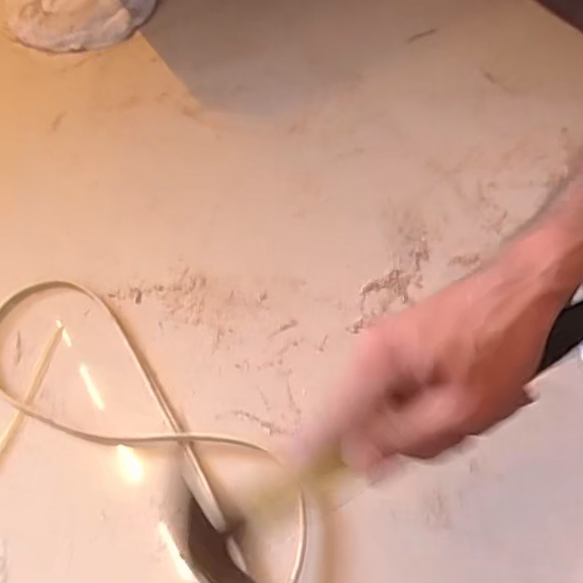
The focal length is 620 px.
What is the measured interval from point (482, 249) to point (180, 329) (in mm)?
295

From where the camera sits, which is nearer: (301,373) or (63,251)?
(301,373)

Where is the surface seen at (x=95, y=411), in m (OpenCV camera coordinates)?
(-0.162, 0.100, 0.501)

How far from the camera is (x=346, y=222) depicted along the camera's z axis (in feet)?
2.073

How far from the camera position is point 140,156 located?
65.8 centimetres

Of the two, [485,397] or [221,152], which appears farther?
[221,152]

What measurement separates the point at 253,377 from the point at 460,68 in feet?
1.479

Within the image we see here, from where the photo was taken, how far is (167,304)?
0.566 m

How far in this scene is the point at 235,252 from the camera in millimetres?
611

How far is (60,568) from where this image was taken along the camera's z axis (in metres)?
0.448

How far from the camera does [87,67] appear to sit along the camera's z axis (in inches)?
28.95

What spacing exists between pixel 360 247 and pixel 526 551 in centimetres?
30.5

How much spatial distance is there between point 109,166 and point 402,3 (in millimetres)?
426

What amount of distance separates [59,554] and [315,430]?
0.217m

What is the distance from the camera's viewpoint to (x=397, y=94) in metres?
0.712

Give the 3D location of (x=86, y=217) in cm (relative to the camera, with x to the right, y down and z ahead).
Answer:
(-21.3, -7.6, 63.2)

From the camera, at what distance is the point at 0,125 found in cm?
68.7

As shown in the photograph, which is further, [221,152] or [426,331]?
[221,152]

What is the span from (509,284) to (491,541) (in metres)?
0.259

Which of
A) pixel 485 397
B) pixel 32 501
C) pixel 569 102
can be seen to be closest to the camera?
pixel 485 397

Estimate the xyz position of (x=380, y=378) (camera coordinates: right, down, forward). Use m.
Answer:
(0.043, 0.043, 0.304)

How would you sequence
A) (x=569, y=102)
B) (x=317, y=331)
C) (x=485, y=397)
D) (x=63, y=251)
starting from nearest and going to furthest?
(x=485, y=397)
(x=317, y=331)
(x=63, y=251)
(x=569, y=102)

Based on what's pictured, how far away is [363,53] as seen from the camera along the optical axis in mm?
733
